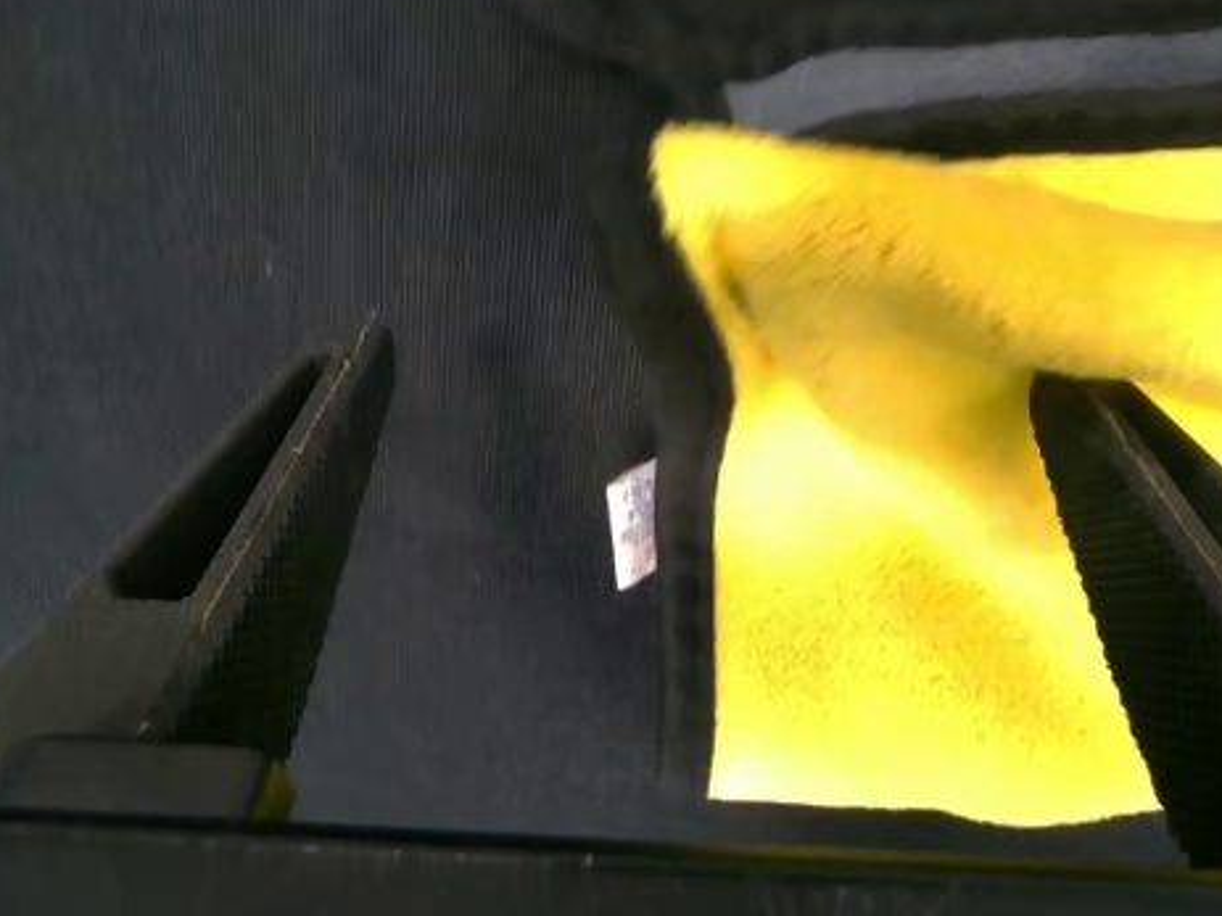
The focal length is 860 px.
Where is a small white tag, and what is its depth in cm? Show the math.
Pixel: (632, 526)
Edge pixels: (630, 469), (633, 585)
Apparent size = √((633 − 630)² + (585 − 469)²) = 116 px
Physical size ≈ 2.4 cm
Depth = focal length × physical size ÷ apparent size = 860 × 2.4 ÷ 116 = 17.8 cm
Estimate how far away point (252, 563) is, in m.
0.08
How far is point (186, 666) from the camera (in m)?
0.07
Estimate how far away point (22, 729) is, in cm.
6.4
